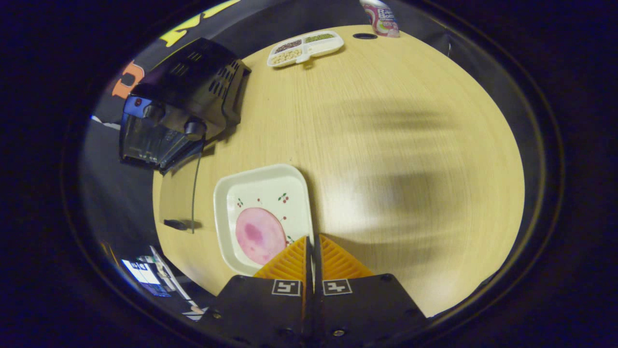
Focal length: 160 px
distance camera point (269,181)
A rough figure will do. About 17 cm
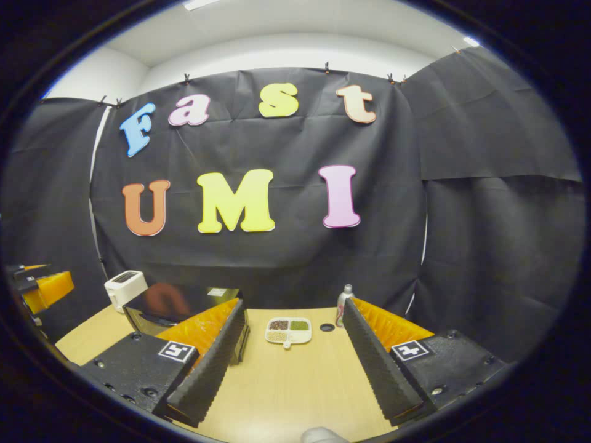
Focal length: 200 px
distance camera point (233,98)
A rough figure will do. About 78 cm
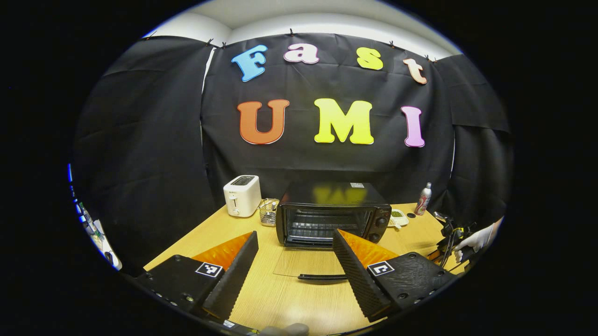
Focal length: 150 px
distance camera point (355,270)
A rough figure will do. About 7 cm
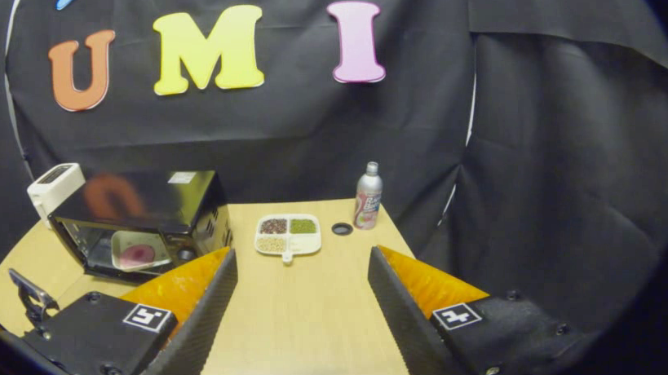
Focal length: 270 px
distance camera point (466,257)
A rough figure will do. About 86 cm
